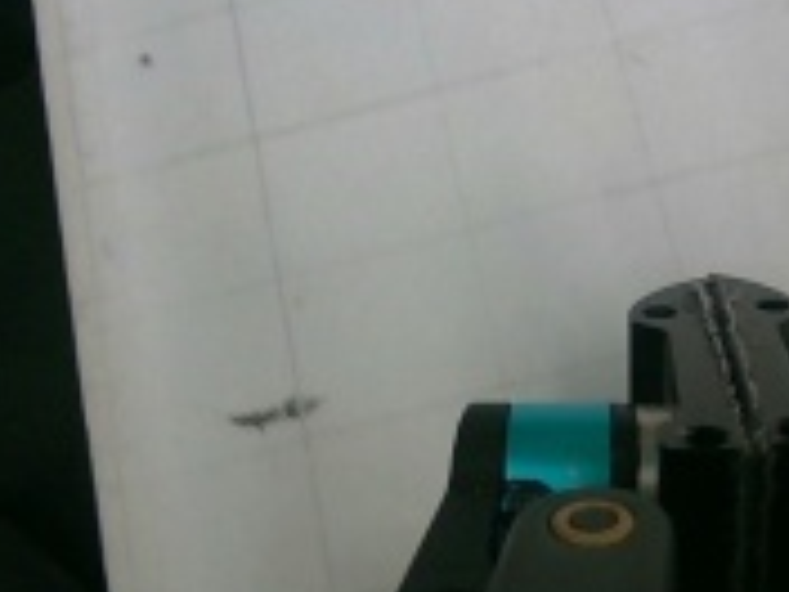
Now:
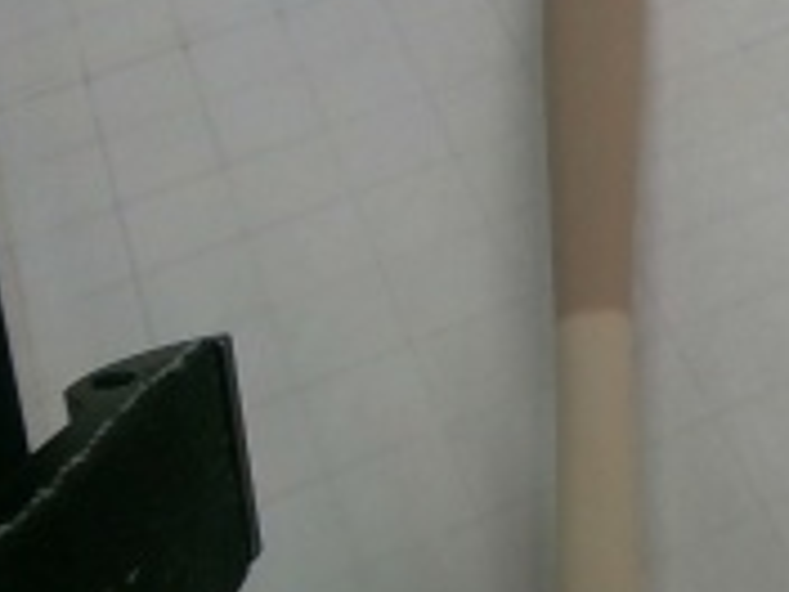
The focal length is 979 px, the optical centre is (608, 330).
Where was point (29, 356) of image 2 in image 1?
out of view
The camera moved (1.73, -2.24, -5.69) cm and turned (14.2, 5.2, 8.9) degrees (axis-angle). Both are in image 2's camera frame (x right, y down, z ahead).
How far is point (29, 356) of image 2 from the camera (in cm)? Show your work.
In image 1: out of view, so can't triangulate
Estimated depth ≈ 19.6 cm
